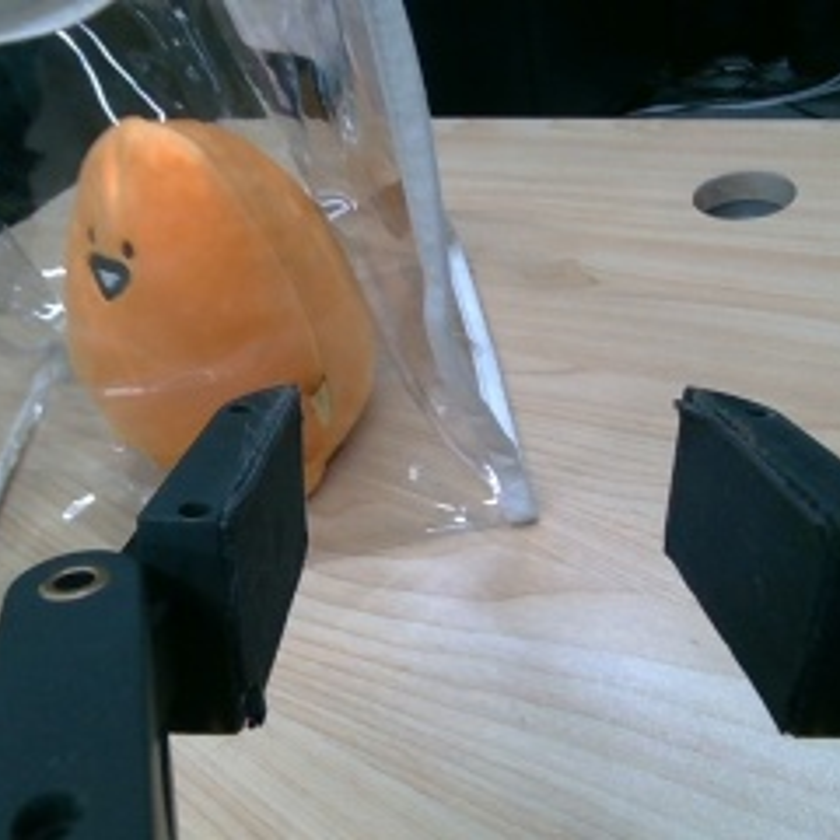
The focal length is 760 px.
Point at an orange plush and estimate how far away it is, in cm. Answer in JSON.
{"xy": [218, 313], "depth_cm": 24.8}
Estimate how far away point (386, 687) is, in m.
0.241
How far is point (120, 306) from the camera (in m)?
0.256
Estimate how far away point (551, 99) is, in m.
1.569
